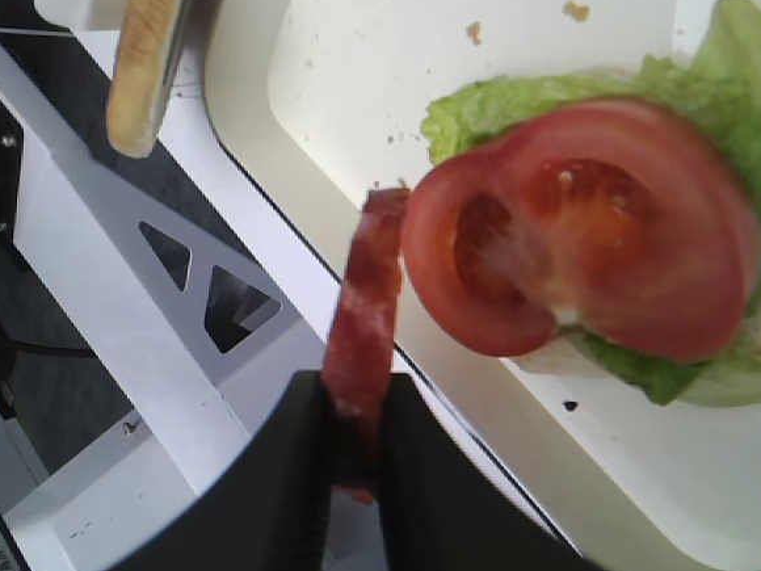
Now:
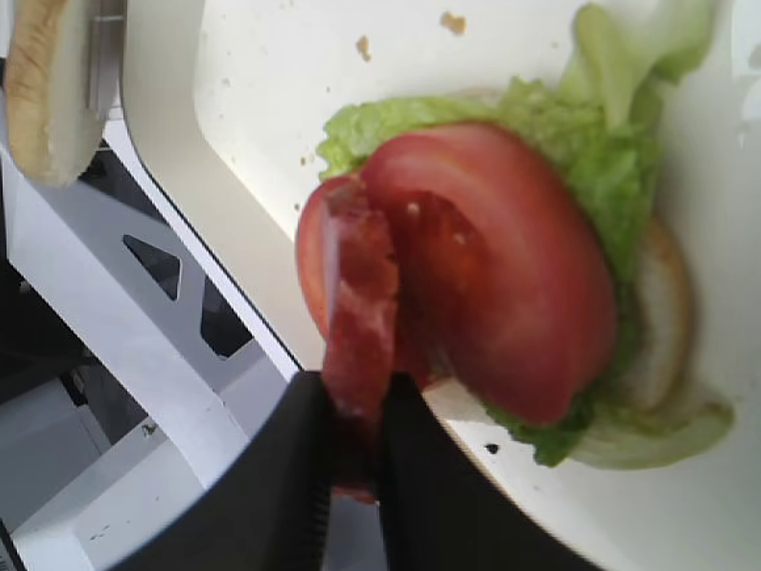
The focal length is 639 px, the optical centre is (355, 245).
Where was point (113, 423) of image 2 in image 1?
[45, 436]
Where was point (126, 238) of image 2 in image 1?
[142, 224]
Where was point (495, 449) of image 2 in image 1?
[573, 406]
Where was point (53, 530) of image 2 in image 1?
[30, 529]
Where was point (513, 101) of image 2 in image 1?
[654, 77]
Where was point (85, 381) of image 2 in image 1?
[15, 393]
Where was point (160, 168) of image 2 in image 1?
[235, 144]
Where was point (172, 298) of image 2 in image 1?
[180, 288]
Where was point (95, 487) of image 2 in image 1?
[74, 485]
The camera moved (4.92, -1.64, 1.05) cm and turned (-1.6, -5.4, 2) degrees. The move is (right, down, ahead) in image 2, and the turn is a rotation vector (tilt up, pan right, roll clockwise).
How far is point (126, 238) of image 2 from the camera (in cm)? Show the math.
Match in image 1: (142, 224)
Lens distortion: small
With the camera's turn undone = (142, 224) rotated by (1.6, 5.4, -2) degrees = (206, 213)
Disparity in x = 206 - 126 = 80 px
Pixels from centre = 206 - 355 = -149 px
Depth = (focal length * move right - pixels from centre * move ahead) / disparity = (639 * 4.92 - (-149) * 1.05) / 80 = (3143.88 - (-156.45)) / 80 = 3300.33 / 80 = 41.3 cm
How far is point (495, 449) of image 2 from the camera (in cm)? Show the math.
Match in image 1: (573, 406)
Lens distortion: small
With the camera's turn undone = (573, 406) rotated by (1.6, 5.4, -2) degrees = (646, 384)
Disparity in x = 646 - 495 = 151 px
Pixels from centre = 646 - 355 = 291 px
Depth = (focal length * move right - pixels from centre * move ahead) / disparity = (639 * 4.92 - 291 * 1.05) / 151 = (3143.88 - 305.55) / 151 = 2838.33 / 151 = 18.8 cm
